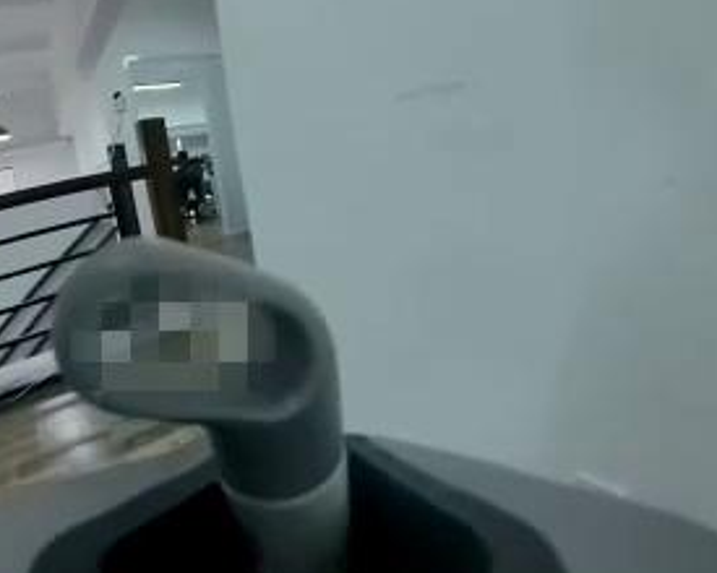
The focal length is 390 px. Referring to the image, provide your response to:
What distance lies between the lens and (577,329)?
1.760 ft

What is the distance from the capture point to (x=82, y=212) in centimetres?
183.8

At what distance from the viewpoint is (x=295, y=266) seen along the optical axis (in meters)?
1.02

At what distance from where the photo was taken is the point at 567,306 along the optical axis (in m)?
0.54

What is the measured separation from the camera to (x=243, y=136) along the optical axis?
1.01 m

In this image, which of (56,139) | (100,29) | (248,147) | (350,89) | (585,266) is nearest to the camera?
(585,266)

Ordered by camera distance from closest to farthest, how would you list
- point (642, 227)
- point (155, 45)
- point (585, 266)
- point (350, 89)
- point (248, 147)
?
1. point (642, 227)
2. point (585, 266)
3. point (350, 89)
4. point (248, 147)
5. point (155, 45)

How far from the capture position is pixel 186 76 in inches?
152.67

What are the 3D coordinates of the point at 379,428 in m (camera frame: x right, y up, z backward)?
(0.055, -0.355, -0.973)

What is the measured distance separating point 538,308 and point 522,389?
14.9 centimetres

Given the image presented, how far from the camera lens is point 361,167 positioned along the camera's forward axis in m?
0.74

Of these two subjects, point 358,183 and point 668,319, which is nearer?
point 668,319

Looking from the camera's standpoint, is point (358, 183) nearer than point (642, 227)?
No

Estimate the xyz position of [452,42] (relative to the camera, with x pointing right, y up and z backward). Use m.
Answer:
(0.148, 0.357, -0.517)

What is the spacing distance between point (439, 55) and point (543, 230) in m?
0.30

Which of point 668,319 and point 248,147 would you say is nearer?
point 668,319

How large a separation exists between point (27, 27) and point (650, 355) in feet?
19.34

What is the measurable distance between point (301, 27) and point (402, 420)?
898 mm

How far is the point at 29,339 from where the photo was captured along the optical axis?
171.6 centimetres

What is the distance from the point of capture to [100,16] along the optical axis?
6.237ft

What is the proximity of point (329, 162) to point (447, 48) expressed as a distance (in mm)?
349

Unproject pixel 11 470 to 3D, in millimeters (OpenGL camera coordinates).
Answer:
(-1288, -756, -1121)

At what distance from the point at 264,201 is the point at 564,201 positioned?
77.0 centimetres
